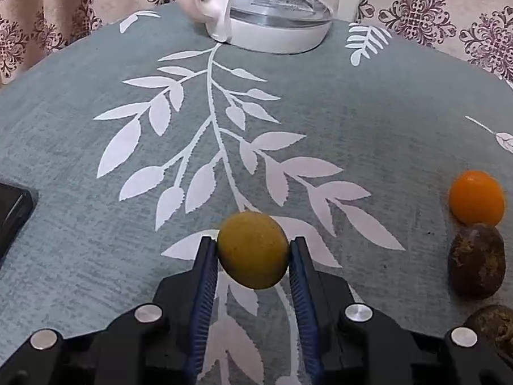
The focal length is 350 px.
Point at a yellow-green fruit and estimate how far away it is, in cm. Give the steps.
Pixel: (252, 246)
Opposite edges: (217, 250), (288, 250)
Size in the image = 288 - 217 = 71 px
Real size: about 2.5 cm
Depth = focal length * real size / size in the image = 350 * 2.5 / 71 = 12.3 cm
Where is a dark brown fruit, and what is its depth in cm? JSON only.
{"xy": [475, 254], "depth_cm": 15.1}
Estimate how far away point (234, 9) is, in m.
0.328
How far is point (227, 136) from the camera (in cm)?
22.7
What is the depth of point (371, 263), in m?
0.169
